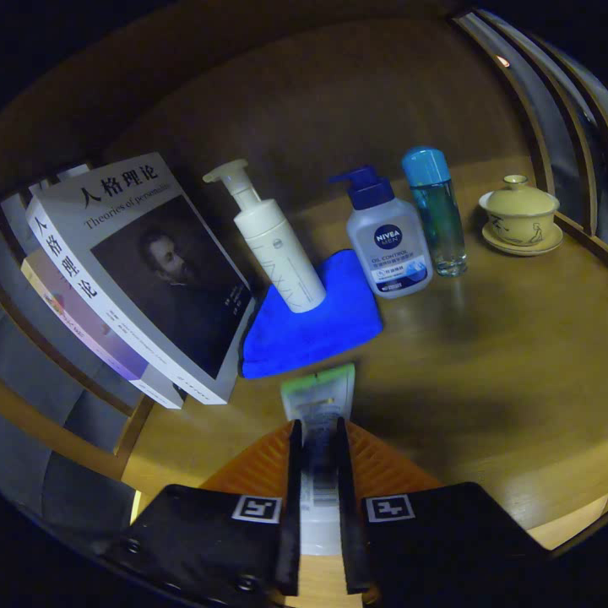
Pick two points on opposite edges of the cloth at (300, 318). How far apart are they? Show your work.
True size ≈ 13.0 cm
Edge pixels: (244, 342), (370, 289)
Apparent size = √((370 − 244)² + (342 − 289)²) = 137 px
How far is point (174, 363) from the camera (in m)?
0.196
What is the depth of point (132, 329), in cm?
17.3
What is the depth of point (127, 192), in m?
0.175
